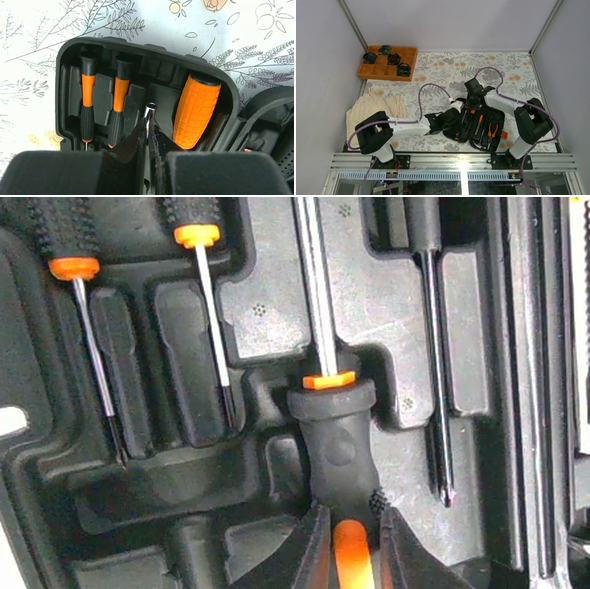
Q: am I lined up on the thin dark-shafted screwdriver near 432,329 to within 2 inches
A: yes
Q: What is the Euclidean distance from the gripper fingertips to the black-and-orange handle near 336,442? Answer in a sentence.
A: The gap is 0.9 inches.
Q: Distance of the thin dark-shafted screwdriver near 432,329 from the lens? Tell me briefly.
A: Somewhere near 6.0 inches.
